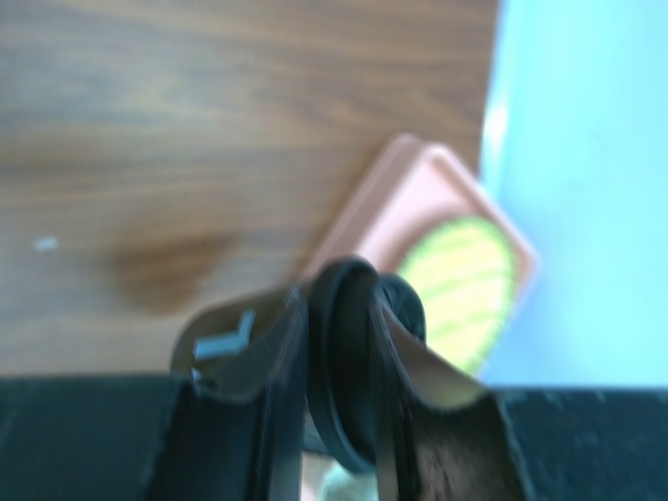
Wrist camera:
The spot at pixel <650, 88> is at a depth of 349 mm.
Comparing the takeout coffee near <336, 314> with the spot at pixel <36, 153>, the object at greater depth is the spot at pixel <36, 153>.
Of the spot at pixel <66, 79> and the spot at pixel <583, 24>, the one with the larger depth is the spot at pixel <583, 24>.
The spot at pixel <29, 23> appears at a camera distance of 202 mm.
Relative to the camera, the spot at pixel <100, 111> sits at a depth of 227 mm.
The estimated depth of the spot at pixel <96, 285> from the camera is 248 mm.
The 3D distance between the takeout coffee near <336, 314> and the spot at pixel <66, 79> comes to 198 mm.
